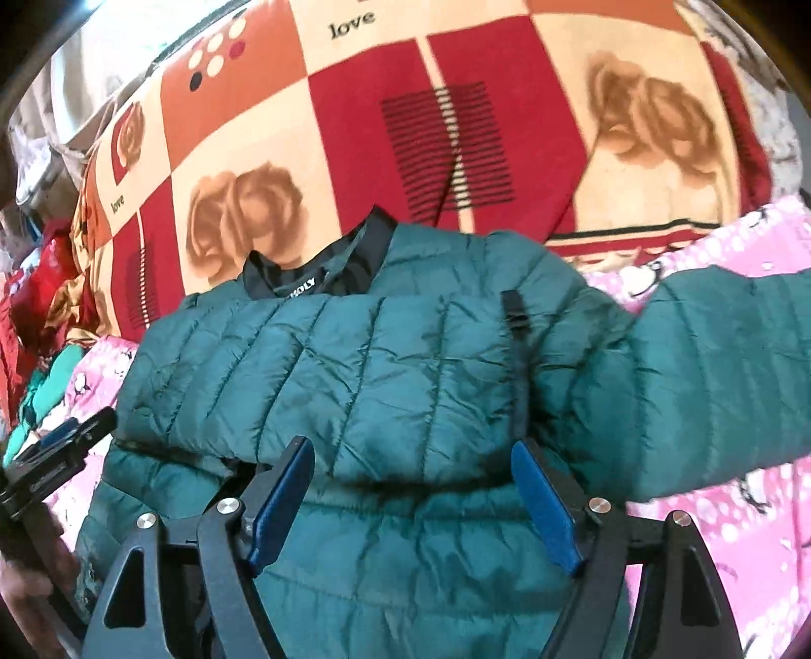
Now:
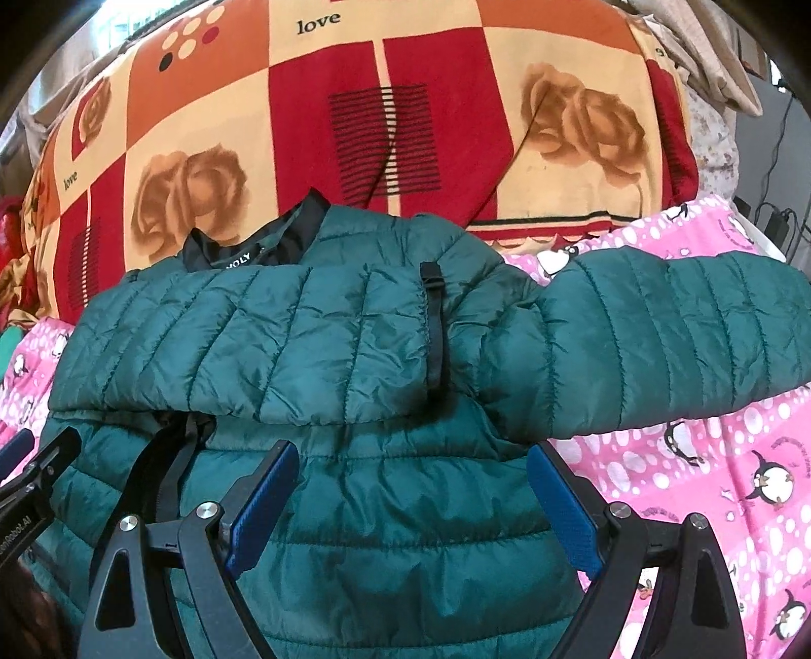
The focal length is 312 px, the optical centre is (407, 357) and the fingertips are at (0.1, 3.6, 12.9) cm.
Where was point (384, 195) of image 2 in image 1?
[455, 209]
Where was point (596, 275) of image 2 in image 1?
[688, 308]
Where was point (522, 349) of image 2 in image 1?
[611, 400]
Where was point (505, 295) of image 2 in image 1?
[591, 327]
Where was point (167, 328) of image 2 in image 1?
[230, 370]
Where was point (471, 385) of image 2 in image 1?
[557, 440]
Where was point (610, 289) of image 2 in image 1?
[702, 325]
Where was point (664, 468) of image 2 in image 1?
[734, 518]
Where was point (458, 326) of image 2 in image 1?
[544, 370]
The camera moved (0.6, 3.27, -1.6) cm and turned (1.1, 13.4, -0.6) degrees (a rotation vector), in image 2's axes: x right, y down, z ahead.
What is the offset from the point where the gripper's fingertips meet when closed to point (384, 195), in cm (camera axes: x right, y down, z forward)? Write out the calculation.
Match in image 1: (455, 209)
Lens distortion: too large to triangulate
Estimated depth ≈ 28.3 cm
Right of the camera ≈ -2.3 cm
Down from the camera ≈ -16.3 cm
Offset = (right, down, depth) - fingertips = (-2.3, -16.3, 28.3) - (0.1, 3.6, 12.9) = (-2.4, -19.9, 15.4) cm
Between the fingers? no
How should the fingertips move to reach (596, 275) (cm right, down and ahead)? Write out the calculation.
Match in image 1: (688, 308)
Lens distortion: noticeable, but triangulation still works here
Corrected for the turn = (688, 308) rotated by (-1.1, -13.4, 0.6) degrees = (577, 323)
Disparity in y = 323 - 275 = 48 px
Pixels from centre = 323 - 357 = -34 px
Depth = (focal length * move down - pixels from centre * move ahead) / disparity = (312 * 3.27 - (-34) * (-1.6)) / 48 = (1020.24 - 54.4) / 48 = 965.84 / 48 = 20.1 cm
Right of the camera ≈ 14.5 cm
Down from the camera ≈ -6.3 cm
Offset = (right, down, depth) - fingertips = (14.5, -6.3, 20.1) - (0.1, 3.6, 12.9) = (14.4, -9.9, 7.2) cm
Between the fingers? no
